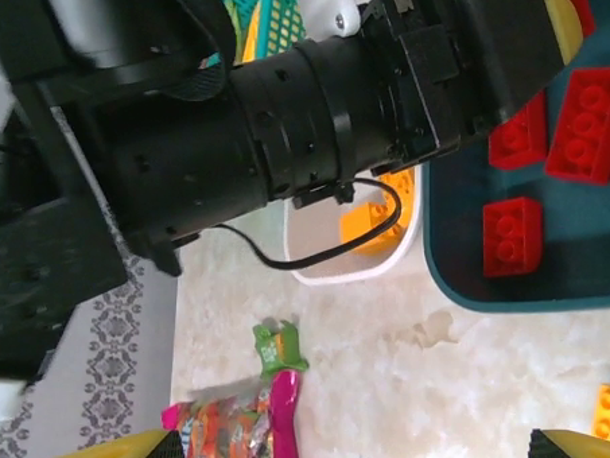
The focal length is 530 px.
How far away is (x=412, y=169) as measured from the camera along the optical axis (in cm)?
41.5

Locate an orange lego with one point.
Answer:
(375, 224)

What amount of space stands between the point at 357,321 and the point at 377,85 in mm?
297

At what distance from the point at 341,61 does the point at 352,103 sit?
1.7 centimetres

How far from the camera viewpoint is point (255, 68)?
0.679 feet

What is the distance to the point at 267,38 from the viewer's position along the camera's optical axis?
1.603ft

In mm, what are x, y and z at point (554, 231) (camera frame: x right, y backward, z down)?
(158, -323, 1)

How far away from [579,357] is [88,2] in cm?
29.8

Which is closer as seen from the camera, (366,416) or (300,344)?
(366,416)

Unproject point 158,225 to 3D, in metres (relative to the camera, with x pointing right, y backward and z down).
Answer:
(-0.052, -0.196, -0.001)

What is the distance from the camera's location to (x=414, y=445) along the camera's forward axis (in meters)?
0.389

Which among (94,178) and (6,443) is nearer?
(94,178)

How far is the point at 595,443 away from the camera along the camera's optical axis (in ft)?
0.252

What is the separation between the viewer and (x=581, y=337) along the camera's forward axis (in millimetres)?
298

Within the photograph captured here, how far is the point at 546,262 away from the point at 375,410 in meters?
0.193

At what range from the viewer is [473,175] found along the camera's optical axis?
357 mm

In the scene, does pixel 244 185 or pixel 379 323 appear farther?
pixel 379 323

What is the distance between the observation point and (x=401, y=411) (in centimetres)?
40.6
